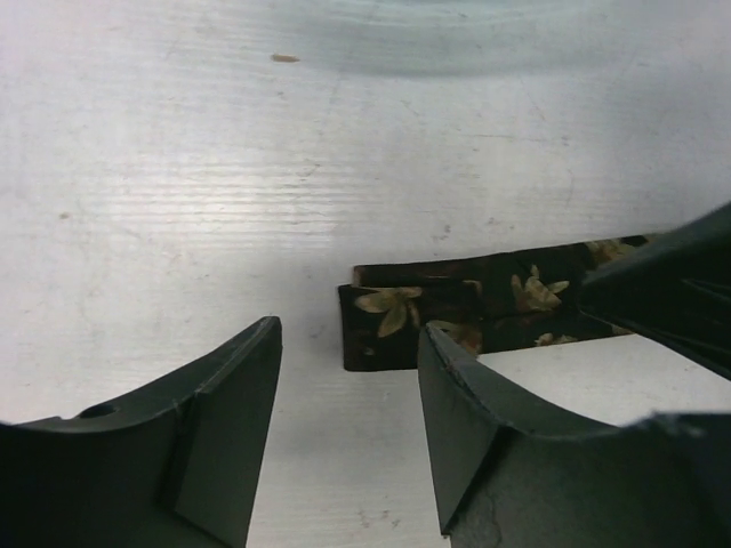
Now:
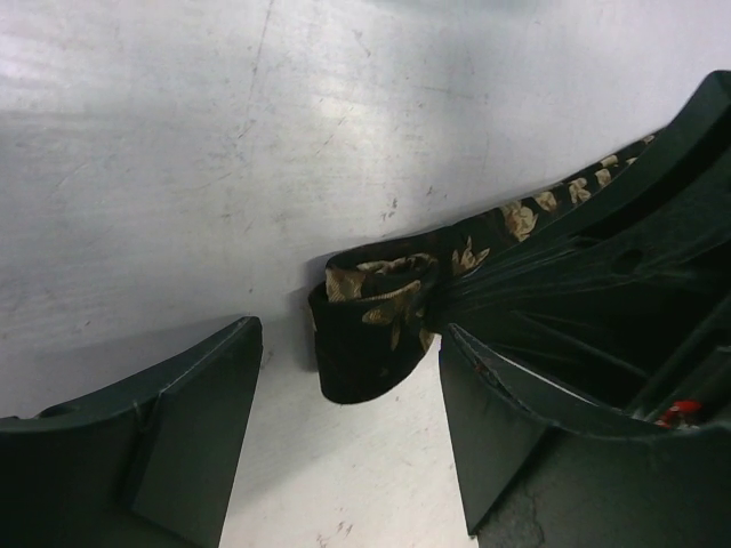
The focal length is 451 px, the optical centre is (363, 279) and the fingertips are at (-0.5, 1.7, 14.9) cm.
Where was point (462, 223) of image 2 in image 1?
[524, 251]
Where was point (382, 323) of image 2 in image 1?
[370, 310]
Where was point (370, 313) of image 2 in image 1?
[360, 299]
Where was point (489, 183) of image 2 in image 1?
[578, 218]
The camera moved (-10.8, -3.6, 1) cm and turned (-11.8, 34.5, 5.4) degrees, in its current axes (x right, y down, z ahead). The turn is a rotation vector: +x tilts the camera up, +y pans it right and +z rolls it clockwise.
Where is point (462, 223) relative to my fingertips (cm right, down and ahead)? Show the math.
Match in image 1: (524, 251)
Lens distortion: small
Without the rotation = (524, 251) rotated by (11.8, -34.5, -5.4) degrees = (235, 152)
Shift in x = 235 - 462 = -227 px
Pixels from centre = 235 - 363 = -128 px
Depth = (focal length * move right - pixels from centre * move ahead) / shift = (451 * (-10.8) - (-128) * 1) / (-227) = (-4870.8 - (-128)) / (-227) = -4742.8 / (-227) = 20.9 cm
Right of the camera = (x - centre x) * depth / focal length = (462 - 363) * 20.9 / 451 = 4.6 cm
Down from the camera = (y - centre y) * depth / focal length = (223 - 279) * 20.9 / 451 = -2.6 cm
Offset = (right, down, depth) - fingertips = (4.6, -2.6, 20.9) - (-0.5, 1.7, 14.9) = (5.1, -4.3, 6.0) cm
Between the fingers? no
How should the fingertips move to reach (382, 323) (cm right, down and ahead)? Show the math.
Match in image 1: (370, 310)
Lens distortion: small
Without the rotation = (370, 310) rotated by (11.8, -34.5, -5.4) degrees = (60, 225)
Shift in x = 60 - 382 = -322 px
Pixels from centre = 60 - 363 = -303 px
Depth = (focal length * move right - pixels from centre * move ahead) / shift = (451 * (-10.8) - (-303) * 1) / (-322) = (-4870.8 - (-303)) / (-322) = -4567.8 / (-322) = 14.2 cm
Right of the camera = (x - centre x) * depth / focal length = (382 - 363) * 14.2 / 451 = 0.6 cm
Down from the camera = (y - centre y) * depth / focal length = (323 - 279) * 14.2 / 451 = 1.4 cm
Offset = (right, down, depth) - fingertips = (0.6, 1.4, 14.2) - (-0.5, 1.7, 14.9) = (1.1, -0.3, -0.7) cm
Between the fingers? yes
